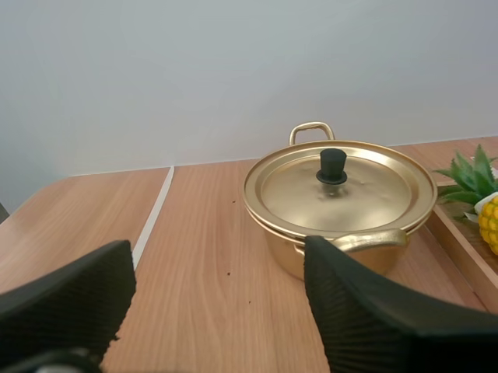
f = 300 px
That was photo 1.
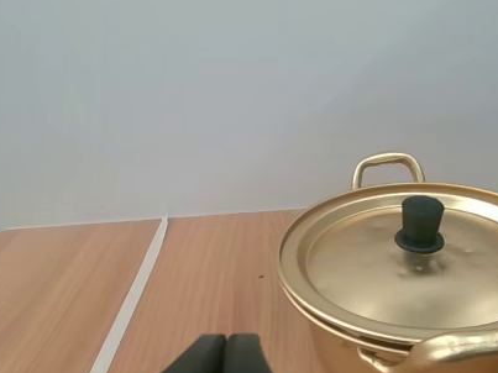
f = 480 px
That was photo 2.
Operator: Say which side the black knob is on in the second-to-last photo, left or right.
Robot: right
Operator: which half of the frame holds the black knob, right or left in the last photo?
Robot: right
